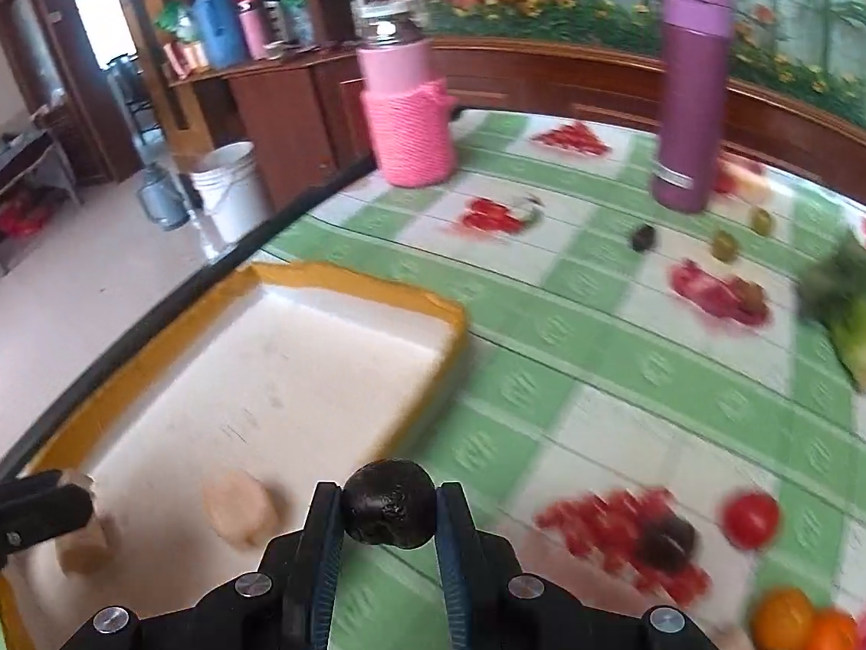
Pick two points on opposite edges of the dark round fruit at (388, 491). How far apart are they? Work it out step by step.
Actual span ≈ 2.2 cm
Opposite edges: (388, 459), (388, 544)
Span in pixels = 544 - 459 = 85 px
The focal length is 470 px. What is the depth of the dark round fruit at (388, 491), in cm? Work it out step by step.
Distance from the camera = focal length × actual span / span in pixels = 470 × 2.2 / 85 = 12.2 cm
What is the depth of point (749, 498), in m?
0.163
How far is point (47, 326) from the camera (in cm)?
189.0
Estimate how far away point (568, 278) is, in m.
0.314
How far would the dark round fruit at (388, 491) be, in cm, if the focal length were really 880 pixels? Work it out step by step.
Distance from the camera = focal length × actual span / span in pixels = 880 × 2.2 / 85 = 22.8 cm
